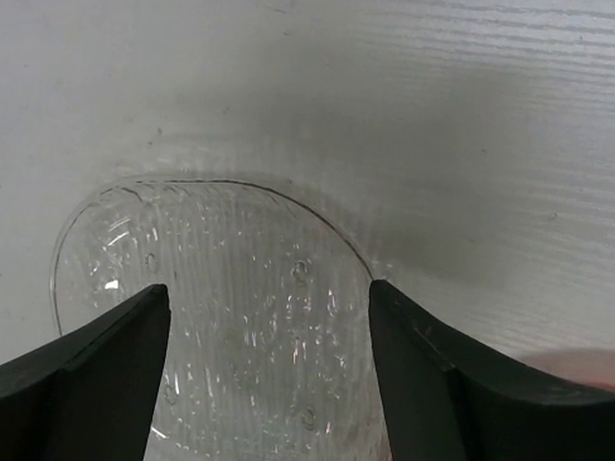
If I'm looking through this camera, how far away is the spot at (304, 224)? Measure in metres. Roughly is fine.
0.18
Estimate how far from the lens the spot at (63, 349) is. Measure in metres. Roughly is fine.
0.09
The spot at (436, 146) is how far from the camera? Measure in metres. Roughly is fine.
0.16
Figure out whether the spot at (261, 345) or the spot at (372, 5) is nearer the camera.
spot at (372, 5)
